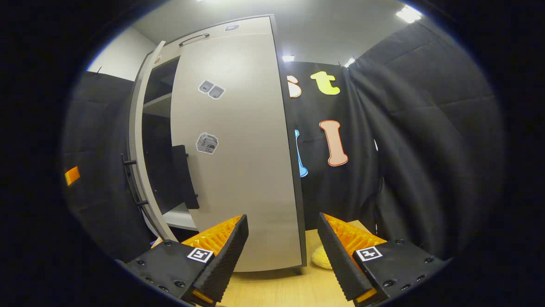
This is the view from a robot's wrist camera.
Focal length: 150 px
Query: Depth of the surface at (x=169, y=206) from the viewer?
A: 215 millimeters B: 456 millimeters
Result: B
Query: Compare the depth of the surface at (x=185, y=72) and the surface at (x=398, y=180). Which is farther?
A: the surface at (x=398, y=180) B: the surface at (x=185, y=72)
Result: A
Query: In terms of distance from the camera, by what margin does the surface at (x=306, y=86) exceed the surface at (x=223, y=71)?
A: 632 millimeters B: 410 millimeters C: 974 millimeters
Result: A
Query: Estimate, in the real 3D scene, the distance from the surface at (x=306, y=86) to the surface at (x=263, y=117).
A: 322 millimeters B: 507 millimeters C: 799 millimeters D: 204 millimeters
Result: C
Query: farther from camera: the surface at (x=369, y=146) or the surface at (x=263, y=117)?
A: the surface at (x=369, y=146) B: the surface at (x=263, y=117)
Result: A
Query: Please estimate how far the surface at (x=223, y=71) lies from the surface at (x=369, y=146).
A: 935 millimeters B: 565 millimeters C: 1545 millimeters
Result: A
